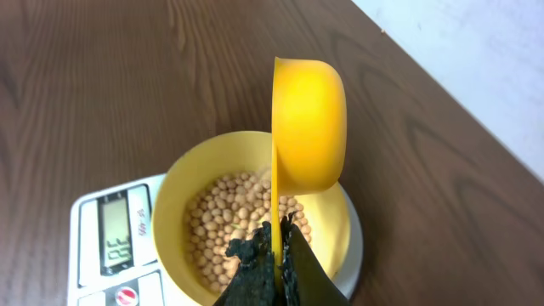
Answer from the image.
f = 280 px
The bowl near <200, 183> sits 21 centimetres from the camera.
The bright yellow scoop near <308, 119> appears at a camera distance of 10 centimetres.
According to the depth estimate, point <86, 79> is 32 centimetres from the camera.
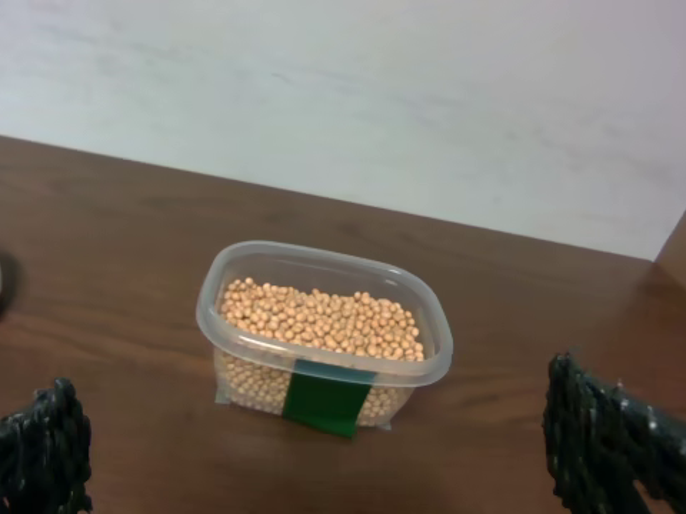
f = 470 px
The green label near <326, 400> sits 28 centimetres from the camera.
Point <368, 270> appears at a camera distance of 35 centimetres.
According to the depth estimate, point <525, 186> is 65 centimetres from the camera.
